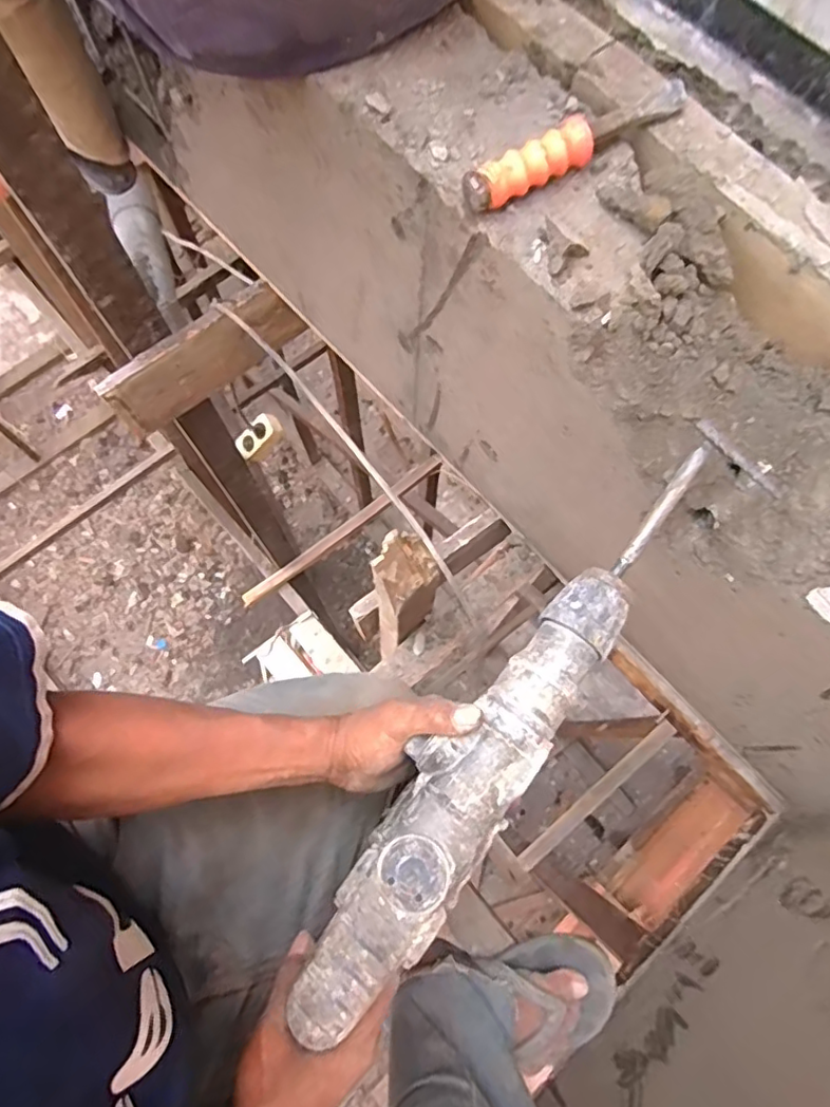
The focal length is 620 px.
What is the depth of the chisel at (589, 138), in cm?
48.3
